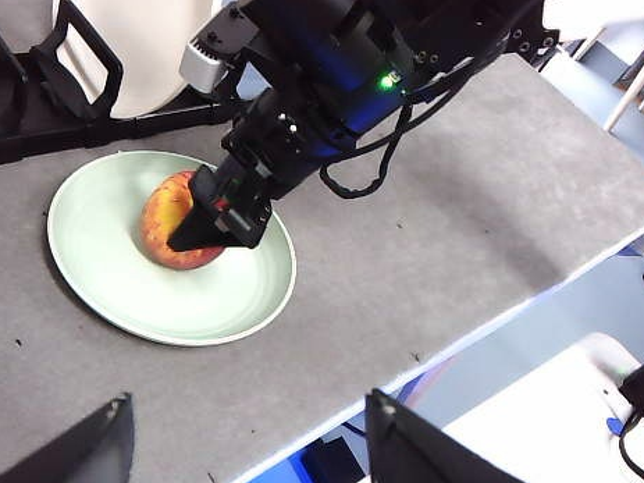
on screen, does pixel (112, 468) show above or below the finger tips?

Below.

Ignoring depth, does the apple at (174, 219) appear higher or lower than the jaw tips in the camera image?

Higher.

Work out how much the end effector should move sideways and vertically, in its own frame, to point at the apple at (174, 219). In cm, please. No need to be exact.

6 centimetres left / 4 centimetres down.

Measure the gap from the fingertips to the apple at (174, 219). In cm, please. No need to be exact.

34 centimetres.

